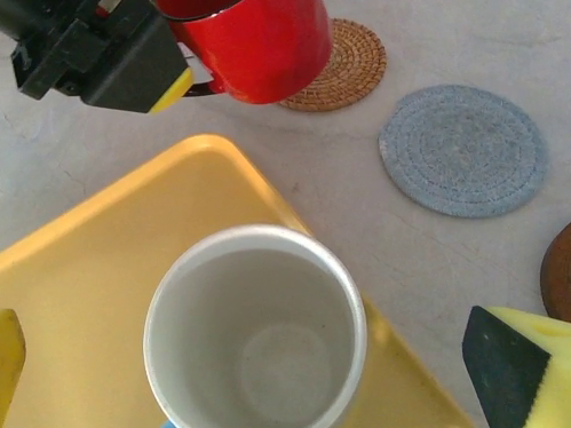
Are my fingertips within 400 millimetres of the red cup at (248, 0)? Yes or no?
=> yes
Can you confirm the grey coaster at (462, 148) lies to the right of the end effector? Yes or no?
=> yes
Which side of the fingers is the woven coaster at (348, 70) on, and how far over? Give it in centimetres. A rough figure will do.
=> right: 9
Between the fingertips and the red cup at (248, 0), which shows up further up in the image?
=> the red cup at (248, 0)
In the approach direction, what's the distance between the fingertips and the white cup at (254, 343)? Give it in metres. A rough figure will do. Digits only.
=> 0.11
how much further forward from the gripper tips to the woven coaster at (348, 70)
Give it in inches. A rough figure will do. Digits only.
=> 11
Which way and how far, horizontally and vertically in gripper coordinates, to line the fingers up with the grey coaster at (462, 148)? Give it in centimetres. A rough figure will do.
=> right: 15, down: 5
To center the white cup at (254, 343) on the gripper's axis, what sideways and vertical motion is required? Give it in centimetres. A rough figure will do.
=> right: 1, down: 13
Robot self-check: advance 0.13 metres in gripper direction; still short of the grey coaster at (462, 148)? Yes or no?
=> yes
